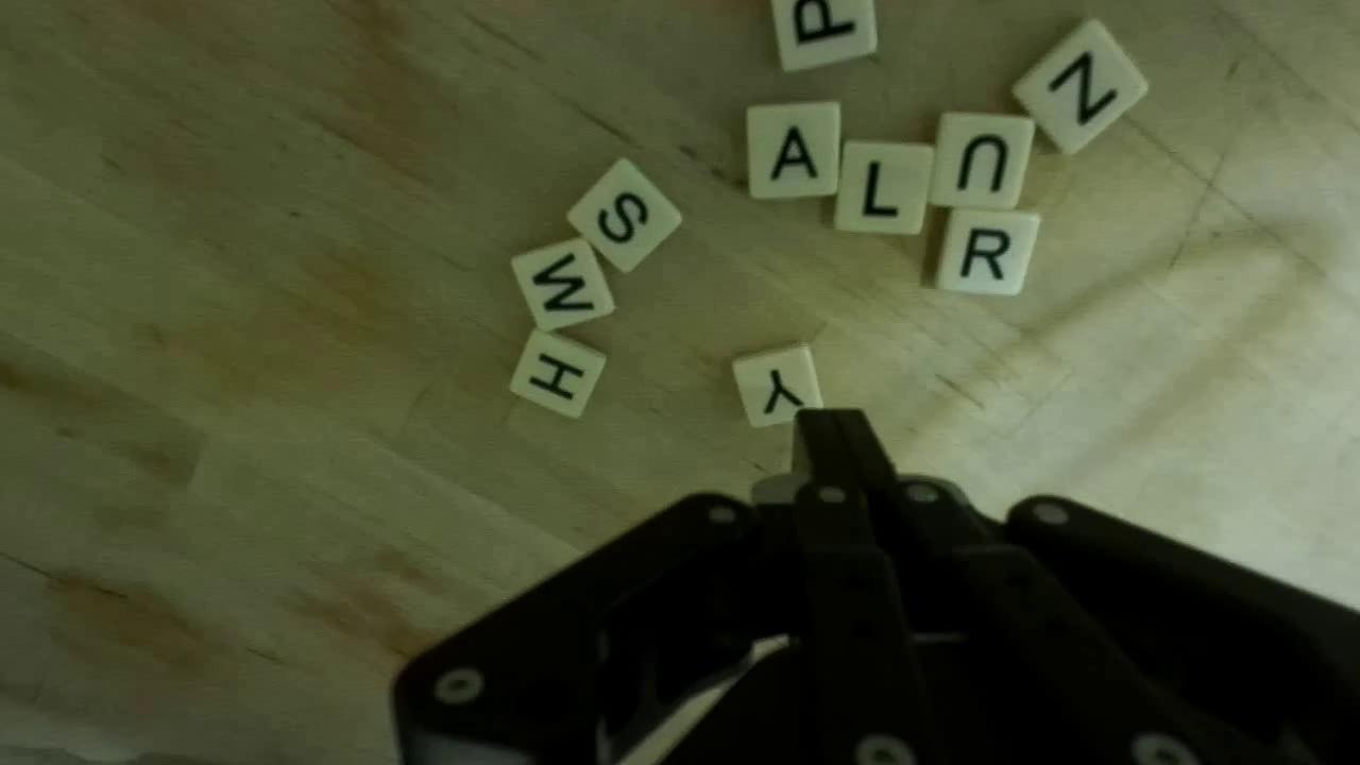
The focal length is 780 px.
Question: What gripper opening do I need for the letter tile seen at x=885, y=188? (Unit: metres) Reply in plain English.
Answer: 0.019 m

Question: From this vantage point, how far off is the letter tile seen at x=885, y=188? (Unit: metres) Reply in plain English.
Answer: 0.164 m, roughly.

